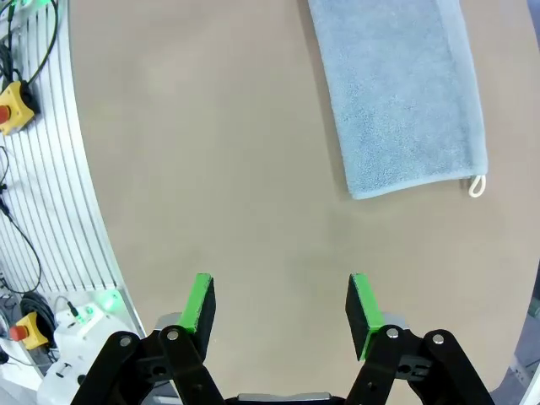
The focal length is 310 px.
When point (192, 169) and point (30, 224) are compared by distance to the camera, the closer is point (192, 169).
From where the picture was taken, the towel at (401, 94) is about 28 centimeters away.
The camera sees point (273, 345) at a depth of 38 centimeters.
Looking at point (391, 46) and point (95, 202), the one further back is point (95, 202).
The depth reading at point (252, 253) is 34 centimeters.
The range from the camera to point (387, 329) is 10 centimeters.
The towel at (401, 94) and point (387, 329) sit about 26 centimeters from each other.
